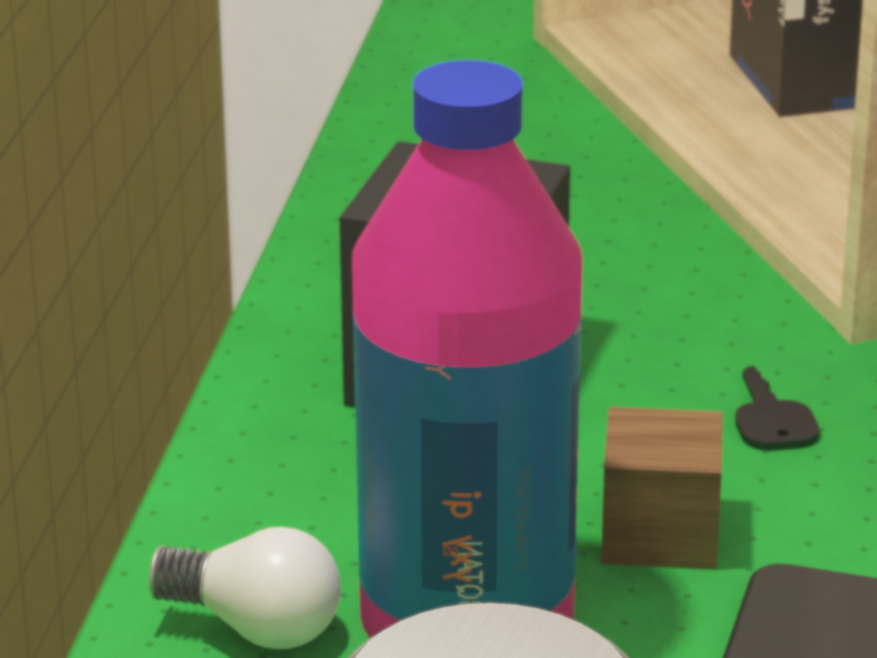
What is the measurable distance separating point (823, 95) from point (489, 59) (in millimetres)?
152

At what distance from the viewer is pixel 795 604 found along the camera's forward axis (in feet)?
2.856

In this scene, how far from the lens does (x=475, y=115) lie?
78.3cm

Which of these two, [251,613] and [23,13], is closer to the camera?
[251,613]

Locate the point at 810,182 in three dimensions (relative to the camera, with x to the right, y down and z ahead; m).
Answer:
(0.142, -0.056, 1.111)

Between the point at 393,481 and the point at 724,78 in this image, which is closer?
the point at 393,481

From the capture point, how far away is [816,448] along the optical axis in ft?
3.157

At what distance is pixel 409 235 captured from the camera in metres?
0.799

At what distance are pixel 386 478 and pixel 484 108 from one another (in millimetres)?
116

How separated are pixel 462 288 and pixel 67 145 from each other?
410 millimetres

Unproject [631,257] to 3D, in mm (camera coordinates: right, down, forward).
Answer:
(71, -26, 1078)

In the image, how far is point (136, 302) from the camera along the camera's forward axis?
1294 mm

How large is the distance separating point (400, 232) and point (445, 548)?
3.77 inches

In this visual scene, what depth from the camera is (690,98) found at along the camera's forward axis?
1177 millimetres

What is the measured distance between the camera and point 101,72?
1208 millimetres

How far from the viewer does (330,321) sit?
1.037 m

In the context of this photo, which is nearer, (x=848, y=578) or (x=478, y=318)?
(x=478, y=318)
